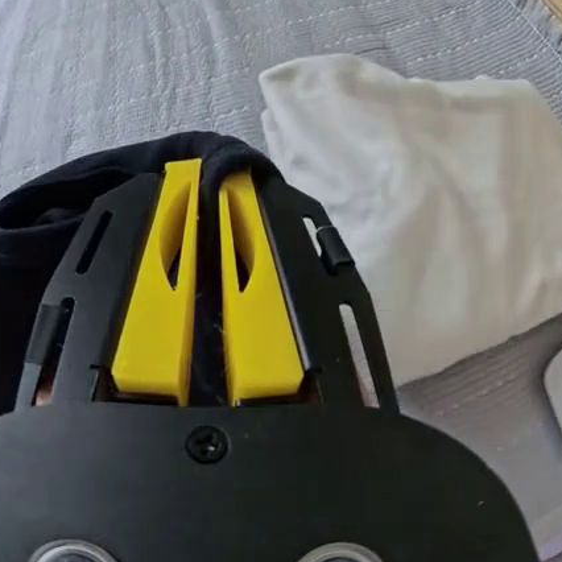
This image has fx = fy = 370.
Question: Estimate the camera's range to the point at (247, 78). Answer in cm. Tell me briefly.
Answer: The camera depth at the point at (247, 78) is 48.0 centimeters.

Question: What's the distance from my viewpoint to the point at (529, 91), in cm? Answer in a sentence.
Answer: Measured from the camera, the point at (529, 91) is 33.9 centimeters away.

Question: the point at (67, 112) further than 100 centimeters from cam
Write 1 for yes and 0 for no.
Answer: 0

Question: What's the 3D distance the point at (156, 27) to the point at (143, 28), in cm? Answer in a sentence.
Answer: The vector from the point at (156, 27) to the point at (143, 28) has a length of 2.8 centimeters.

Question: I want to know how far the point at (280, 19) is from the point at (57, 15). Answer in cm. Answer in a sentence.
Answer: As the crow flies, the point at (280, 19) to the point at (57, 15) is 50.4 centimeters.

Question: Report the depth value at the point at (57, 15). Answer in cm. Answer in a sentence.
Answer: The point at (57, 15) has a depth from the camera of 53.8 centimeters.

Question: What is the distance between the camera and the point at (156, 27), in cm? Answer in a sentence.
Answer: From the lens, the point at (156, 27) is about 51.0 centimeters away.

